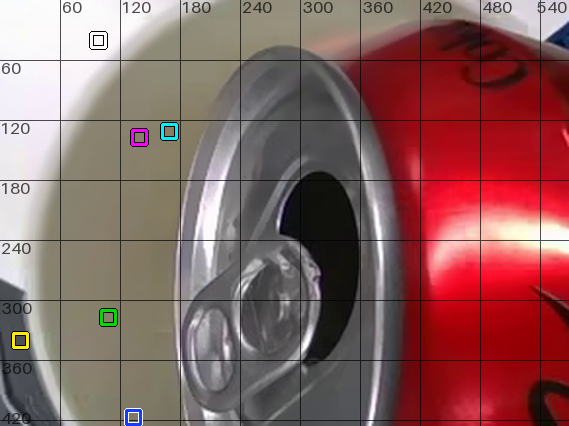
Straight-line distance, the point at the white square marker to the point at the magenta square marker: 26.3 cm.
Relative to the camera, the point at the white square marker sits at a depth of 54.8 cm.
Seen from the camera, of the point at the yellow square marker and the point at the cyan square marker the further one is the point at the yellow square marker.
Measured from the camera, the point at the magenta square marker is 31.1 cm away.
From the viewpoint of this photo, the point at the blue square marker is 29.3 cm away.
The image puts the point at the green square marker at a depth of 31.2 cm.
